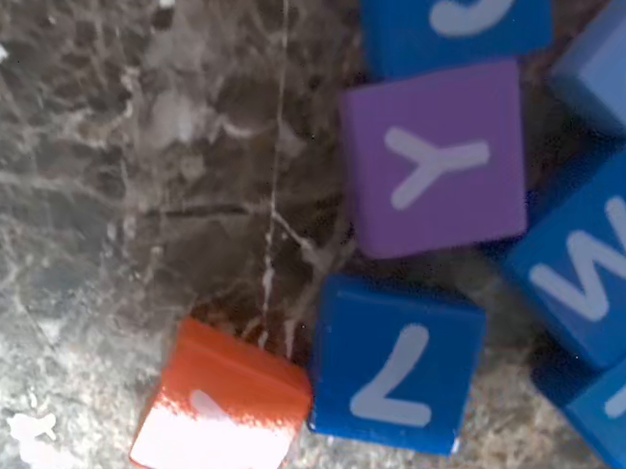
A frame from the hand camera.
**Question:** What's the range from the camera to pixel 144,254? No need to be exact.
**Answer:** Around 6 inches

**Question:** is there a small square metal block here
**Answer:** No

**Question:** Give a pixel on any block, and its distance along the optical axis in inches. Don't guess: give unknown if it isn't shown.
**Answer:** 217,413, 5 inches

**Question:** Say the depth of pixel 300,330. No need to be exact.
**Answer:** Around 6 inches

